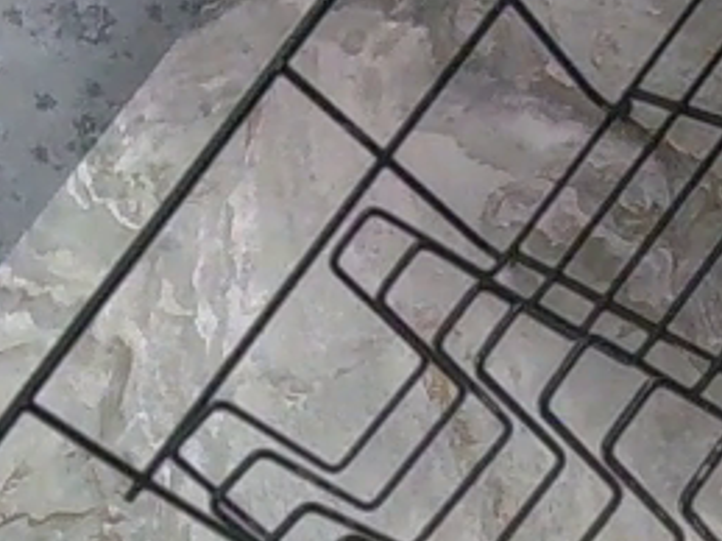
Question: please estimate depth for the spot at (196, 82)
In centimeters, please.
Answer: Around 64.3 cm.

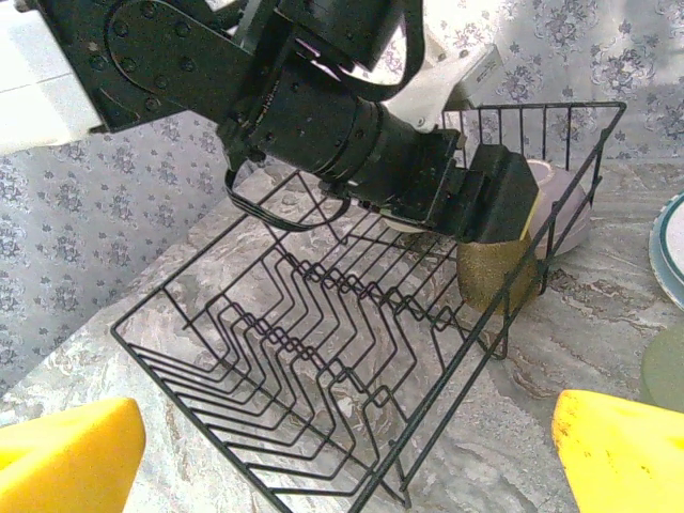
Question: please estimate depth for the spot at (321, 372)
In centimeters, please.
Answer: Around 41.5 cm.

